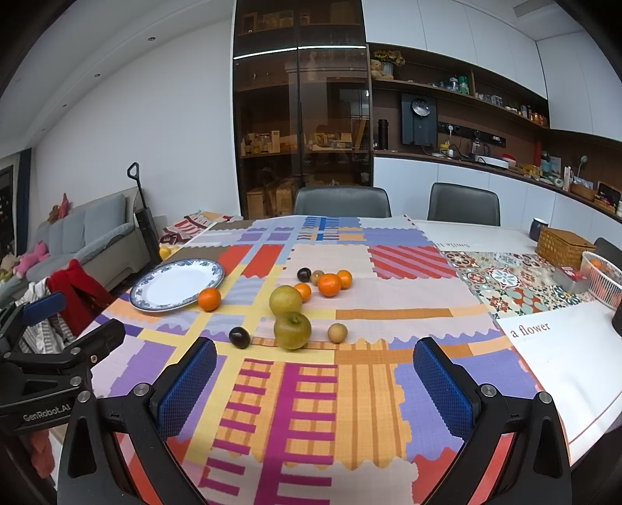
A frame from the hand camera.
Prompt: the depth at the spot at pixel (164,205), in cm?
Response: 179.9cm from the camera.

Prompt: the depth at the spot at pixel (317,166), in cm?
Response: 138.2cm from the camera.

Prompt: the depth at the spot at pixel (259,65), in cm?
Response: 109.8cm from the camera.

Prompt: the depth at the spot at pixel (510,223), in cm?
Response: 121.8cm from the camera.

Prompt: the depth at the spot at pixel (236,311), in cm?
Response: 37.1cm from the camera.

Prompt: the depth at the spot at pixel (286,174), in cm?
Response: 142.7cm from the camera.

